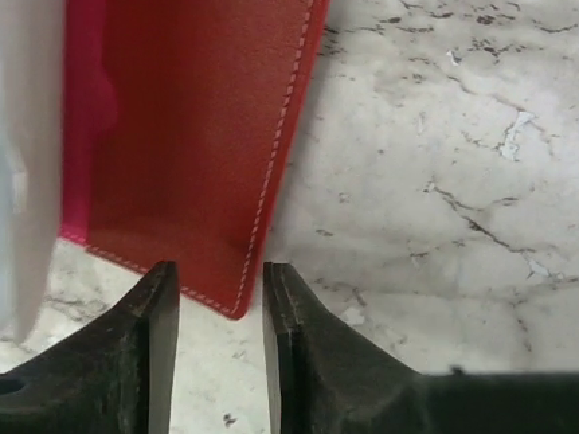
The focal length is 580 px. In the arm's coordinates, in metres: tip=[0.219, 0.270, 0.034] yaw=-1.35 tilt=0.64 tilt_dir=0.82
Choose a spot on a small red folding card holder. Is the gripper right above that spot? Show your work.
Small red folding card holder: at (195, 8)
Where the gripper would land: (250, 243)
Error right in the picture ≈ -0.013 m
Error up in the picture ≈ 0.063 m
Picture right, in the arm's axes = (cos(yaw), sin(yaw)) = (cos(-1.35), sin(-1.35)) = (0.219, -0.976)
Picture up, in the arm's axes = (-sin(yaw), cos(yaw)) = (0.976, 0.219)
Move = error right × picture right + error up × picture up = -0.013 × (0.219, -0.976) + 0.063 × (0.976, 0.219) = (0.059, 0.026) m
Goal = tip + move = (0.219, 0.270) + (0.059, 0.026) = (0.278, 0.296) m
Length of the move = √(0.059² + 0.026²) = 0.064 m
Lined up (within 0.02 m)? 0.064 ≥ 0.02, so no
